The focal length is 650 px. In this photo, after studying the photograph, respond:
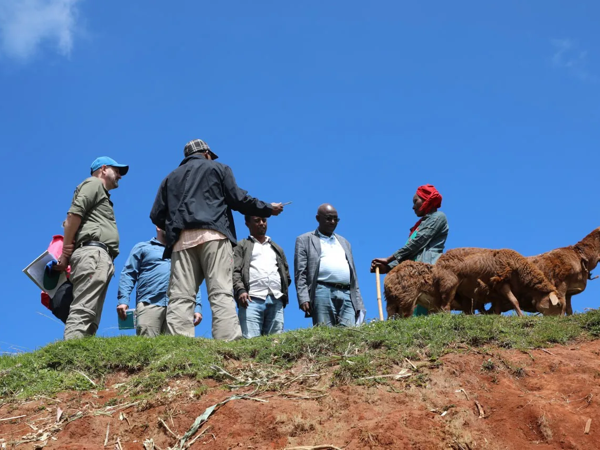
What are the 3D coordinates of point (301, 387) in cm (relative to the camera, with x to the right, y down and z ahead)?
(1, 156, 624)

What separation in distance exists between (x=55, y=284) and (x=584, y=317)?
255 inches

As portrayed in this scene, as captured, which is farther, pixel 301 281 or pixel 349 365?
pixel 301 281

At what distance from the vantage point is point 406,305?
9.10 metres

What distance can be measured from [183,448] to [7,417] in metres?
1.90

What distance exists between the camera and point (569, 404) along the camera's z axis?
18.7ft

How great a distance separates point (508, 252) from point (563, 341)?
237 cm

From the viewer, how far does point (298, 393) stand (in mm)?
6099

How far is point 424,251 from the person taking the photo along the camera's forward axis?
9719mm

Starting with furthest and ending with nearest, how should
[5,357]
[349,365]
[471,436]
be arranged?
[5,357], [349,365], [471,436]

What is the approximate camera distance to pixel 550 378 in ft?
20.5

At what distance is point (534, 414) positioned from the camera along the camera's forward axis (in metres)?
5.47

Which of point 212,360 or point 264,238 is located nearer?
point 212,360

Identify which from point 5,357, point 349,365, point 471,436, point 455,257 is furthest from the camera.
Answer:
point 455,257

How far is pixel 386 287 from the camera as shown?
9222 mm

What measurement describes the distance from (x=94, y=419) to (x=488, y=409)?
352 cm

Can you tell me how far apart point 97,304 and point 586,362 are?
18.1ft

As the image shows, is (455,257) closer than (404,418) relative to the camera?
No

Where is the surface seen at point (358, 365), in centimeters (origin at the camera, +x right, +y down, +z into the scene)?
(57, 138, 639)

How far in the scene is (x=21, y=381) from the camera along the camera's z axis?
682 cm

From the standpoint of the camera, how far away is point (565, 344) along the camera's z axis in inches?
285

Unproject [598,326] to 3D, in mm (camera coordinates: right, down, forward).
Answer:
(3506, 1198, 7604)

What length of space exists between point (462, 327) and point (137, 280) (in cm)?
482
